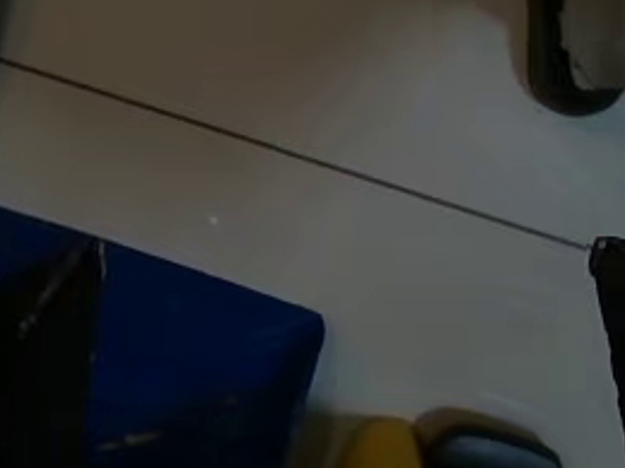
The distance from the camera to the spot at pixel (71, 174) is 0.594 m.
The camera is separated from the spot at pixel (520, 155) by 0.607 m.
The spot at pixel (145, 172) lies at a distance from the spot at pixel (520, 365) of about 0.282 m.
distance from the spot at pixel (520, 155) to the spot at pixel (404, 174) is roughly 0.073 m
As far as I can tell, the spot at pixel (520, 365) is 0.665 m from the camera.
